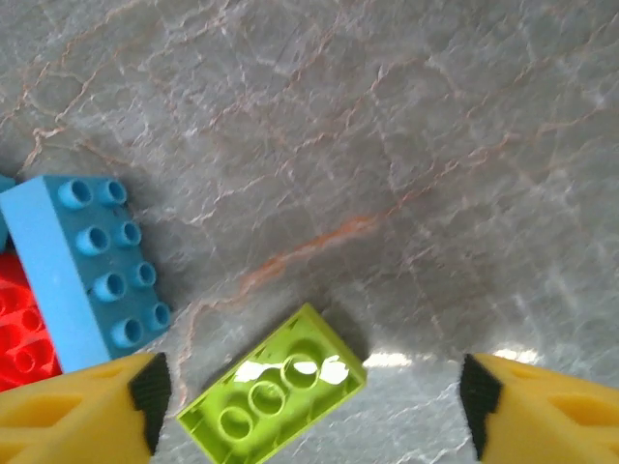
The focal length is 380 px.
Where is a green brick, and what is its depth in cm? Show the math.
Position in the image: (265, 401)
Endpoints: (242, 360), (303, 431)
Size in the image = sqrt((303 - 242)**2 + (431 - 360)**2) = 94 px
Actual size ~ 3.1 cm
Depth = focal length * actual size / size in the image = 380 * 3.1 / 94 = 12.5 cm
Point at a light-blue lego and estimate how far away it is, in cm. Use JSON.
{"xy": [75, 236], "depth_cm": 11.9}
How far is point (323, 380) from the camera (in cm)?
12.7
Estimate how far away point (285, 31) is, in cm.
12.6
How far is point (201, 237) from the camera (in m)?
0.140
